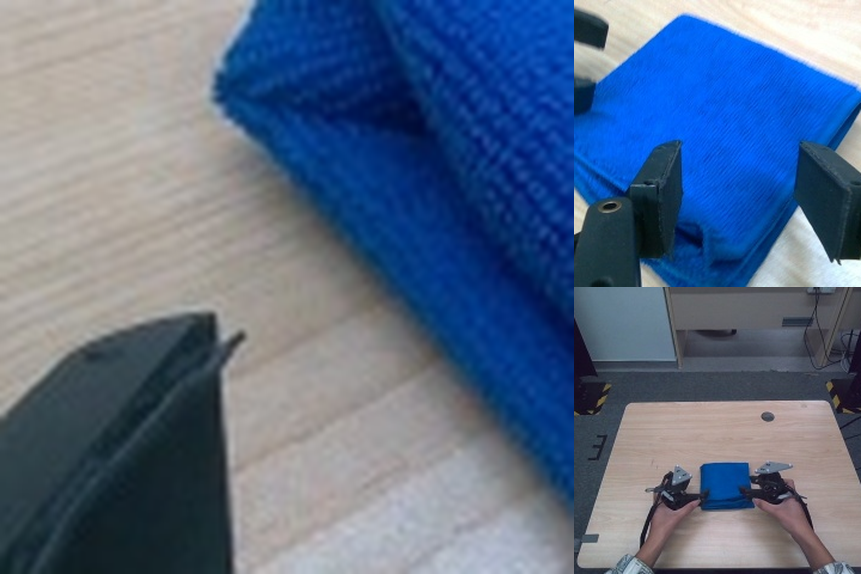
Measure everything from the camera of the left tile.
[request] What's the depth to the point at 189,189? [inches] Number only.
[reply] 6.3
[request] How far does the point at 263,99 lie from the point of view of this shot? [inches] Number only.
[reply] 5.9
[request] How far back from the lens is the point at 292,400? [inches] Number only.
[reply] 5.5
[request] Give the range difference of the point at 3,292 relative to the point at 105,537. [inches] Number only.
[reply] 3.0
[request] How much distance lies between the point at 497,76 and the point at 263,99, point to point? [inches] Number only.
[reply] 1.3
[request] Let me know the depth of the point at 474,60. [inches] Number only.
[reply] 5.0
[request] does the camera sit more than 10 inches from the point at 497,76
True or false?
[reply] False
[request] Judging from the image, how far is the point at 474,60 from the point at 3,292? [inches] Number only.
[reply] 2.5
